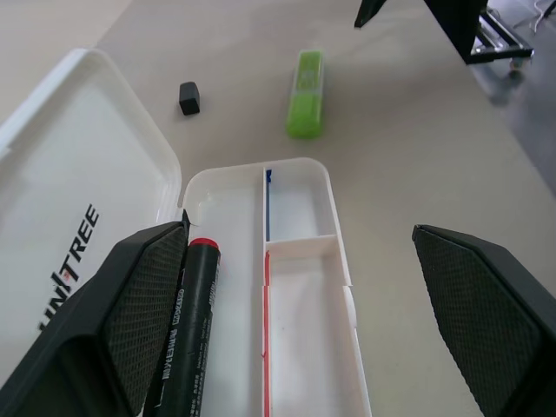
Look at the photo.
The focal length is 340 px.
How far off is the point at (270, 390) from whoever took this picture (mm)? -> 122
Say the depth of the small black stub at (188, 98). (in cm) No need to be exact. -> 25
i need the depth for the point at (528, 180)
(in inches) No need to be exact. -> 7
